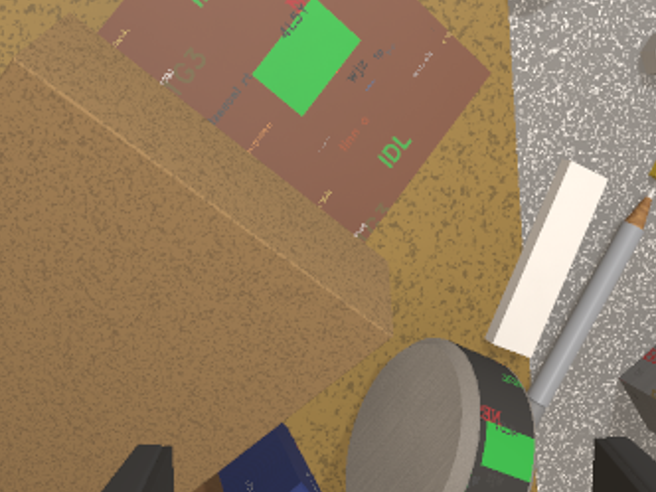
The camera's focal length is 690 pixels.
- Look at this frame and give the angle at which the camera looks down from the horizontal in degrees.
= 69
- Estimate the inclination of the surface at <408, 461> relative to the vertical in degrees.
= 0
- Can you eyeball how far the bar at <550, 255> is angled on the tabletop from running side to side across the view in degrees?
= 66
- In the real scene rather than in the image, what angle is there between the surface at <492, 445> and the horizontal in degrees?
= 29
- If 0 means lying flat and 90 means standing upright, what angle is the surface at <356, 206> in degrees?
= 0
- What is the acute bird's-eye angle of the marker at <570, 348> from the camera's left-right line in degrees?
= 59
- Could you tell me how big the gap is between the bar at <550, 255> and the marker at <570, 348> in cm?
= 1.0
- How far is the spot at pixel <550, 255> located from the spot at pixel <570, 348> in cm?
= 4.7
